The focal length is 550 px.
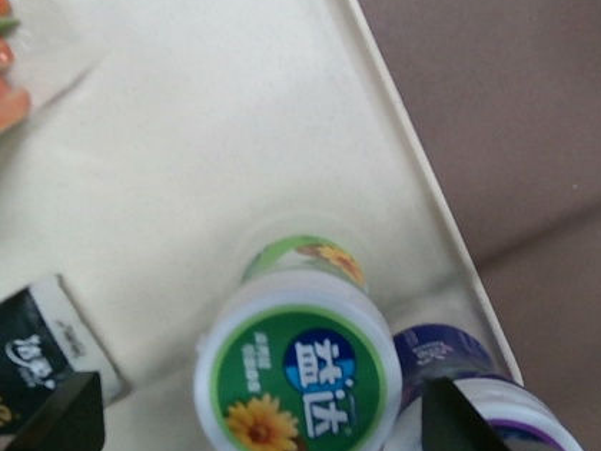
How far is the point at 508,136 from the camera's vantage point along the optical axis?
21.6cm

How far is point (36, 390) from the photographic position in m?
0.207

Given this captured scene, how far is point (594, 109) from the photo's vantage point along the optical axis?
214 millimetres

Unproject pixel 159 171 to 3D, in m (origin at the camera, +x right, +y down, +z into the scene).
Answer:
(-0.056, -0.022, 0.221)

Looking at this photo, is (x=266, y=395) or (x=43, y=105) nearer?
(x=266, y=395)

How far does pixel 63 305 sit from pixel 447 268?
0.504ft

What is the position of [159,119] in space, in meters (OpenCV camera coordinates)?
(-0.056, -0.042, 0.217)

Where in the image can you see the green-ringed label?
[299,378]

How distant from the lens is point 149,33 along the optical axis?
0.211 metres

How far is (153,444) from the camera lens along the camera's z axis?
241 millimetres

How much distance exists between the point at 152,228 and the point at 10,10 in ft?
0.334

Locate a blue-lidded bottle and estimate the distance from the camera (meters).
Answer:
(452, 348), 0.207 meters

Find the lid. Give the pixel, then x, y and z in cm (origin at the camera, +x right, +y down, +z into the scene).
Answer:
(544, 420), at (6.5, 5.1, 14.9)

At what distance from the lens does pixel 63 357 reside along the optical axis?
20.6 centimetres

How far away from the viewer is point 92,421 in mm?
136

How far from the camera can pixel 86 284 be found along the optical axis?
22.9 cm

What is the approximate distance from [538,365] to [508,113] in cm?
10.5

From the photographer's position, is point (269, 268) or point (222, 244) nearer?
point (269, 268)

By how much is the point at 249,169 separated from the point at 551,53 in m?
0.127

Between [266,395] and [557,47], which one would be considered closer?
[266,395]
